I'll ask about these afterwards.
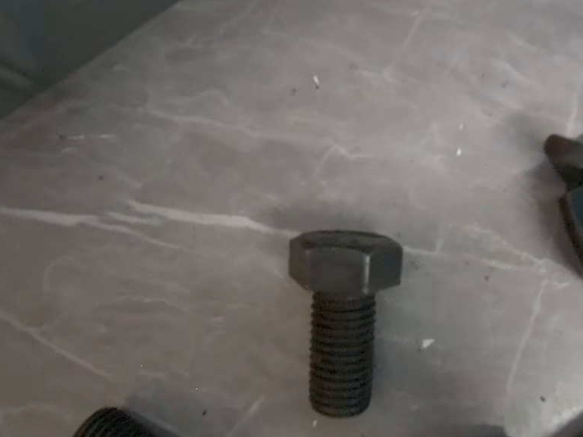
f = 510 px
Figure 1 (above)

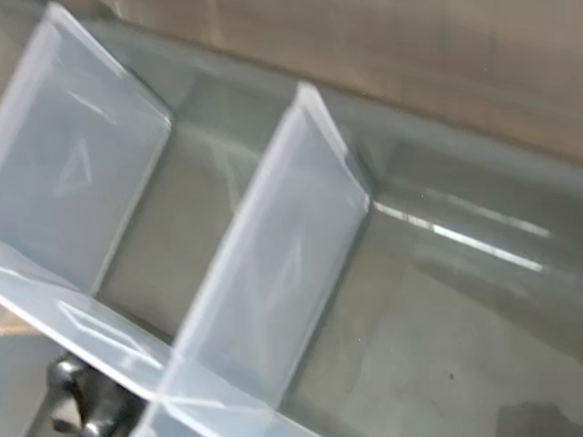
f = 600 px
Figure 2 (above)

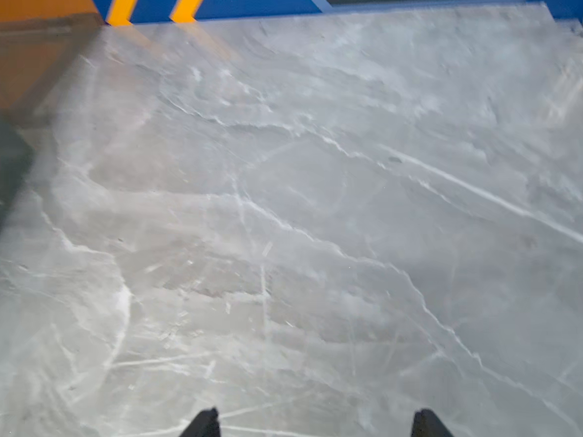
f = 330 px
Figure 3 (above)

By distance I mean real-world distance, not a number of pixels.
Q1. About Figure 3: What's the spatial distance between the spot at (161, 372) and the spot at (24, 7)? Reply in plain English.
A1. Straight-line distance, the spot at (161, 372) to the spot at (24, 7): 47.3cm.

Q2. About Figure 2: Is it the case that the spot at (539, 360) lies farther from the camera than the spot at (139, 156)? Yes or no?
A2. no

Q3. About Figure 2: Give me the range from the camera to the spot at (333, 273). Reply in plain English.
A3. The distance between the lens and the spot at (333, 273) is 15.8cm.

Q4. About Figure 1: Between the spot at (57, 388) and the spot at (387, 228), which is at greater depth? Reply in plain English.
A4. In terms of distance to the camera, between the spot at (57, 388) and the spot at (387, 228) the larger belongs to the spot at (57, 388).

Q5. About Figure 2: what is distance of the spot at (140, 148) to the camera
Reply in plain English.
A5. The depth of the spot at (140, 148) is 18.9cm.

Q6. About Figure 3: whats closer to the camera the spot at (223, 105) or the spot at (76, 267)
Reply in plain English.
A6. When the spot at (223, 105) and the spot at (76, 267) are compared by distance to the camera, the closer is the spot at (76, 267).

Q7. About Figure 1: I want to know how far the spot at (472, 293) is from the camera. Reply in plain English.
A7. The camera is separated from the spot at (472, 293) by 12.4cm.

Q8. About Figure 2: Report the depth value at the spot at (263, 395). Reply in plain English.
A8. From the look of it, the spot at (263, 395) is 14.6cm from the camera.

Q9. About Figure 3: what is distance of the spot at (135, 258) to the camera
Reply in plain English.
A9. Measured from the camera, the spot at (135, 258) is 25.7cm away.

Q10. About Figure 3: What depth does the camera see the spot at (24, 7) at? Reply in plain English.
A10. The spot at (24, 7) sits 44.5cm from the camera.

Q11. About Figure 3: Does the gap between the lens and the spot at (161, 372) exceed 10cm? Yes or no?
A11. yes

